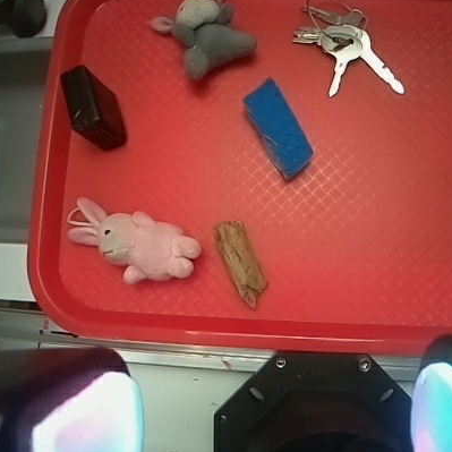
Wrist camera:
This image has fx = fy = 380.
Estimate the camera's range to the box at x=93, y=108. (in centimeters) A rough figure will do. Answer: about 26 cm
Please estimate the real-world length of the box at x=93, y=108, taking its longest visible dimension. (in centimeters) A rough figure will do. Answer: about 6 cm
